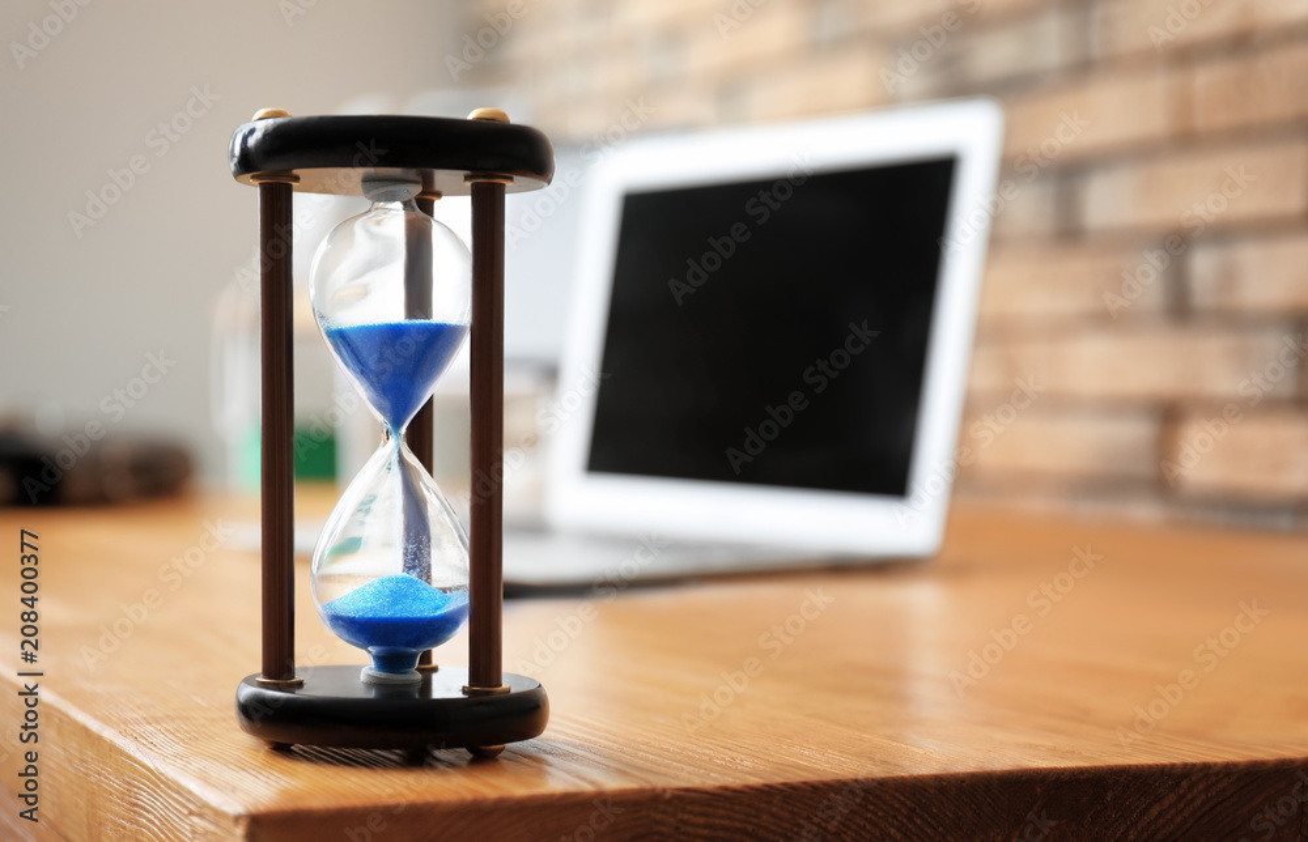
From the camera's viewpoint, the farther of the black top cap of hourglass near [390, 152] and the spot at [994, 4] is the spot at [994, 4].
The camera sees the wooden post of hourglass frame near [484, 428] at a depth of twenty-two inches.
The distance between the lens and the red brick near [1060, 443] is fifty-four inches.
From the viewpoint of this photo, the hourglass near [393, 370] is twenty-two inches away.
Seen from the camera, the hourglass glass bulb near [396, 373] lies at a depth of twenty-three inches.
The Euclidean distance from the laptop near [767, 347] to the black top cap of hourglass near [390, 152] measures twenty-one inches.
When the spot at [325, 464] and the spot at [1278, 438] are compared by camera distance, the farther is the spot at [325, 464].
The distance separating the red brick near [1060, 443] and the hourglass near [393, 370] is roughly thirty-four inches.
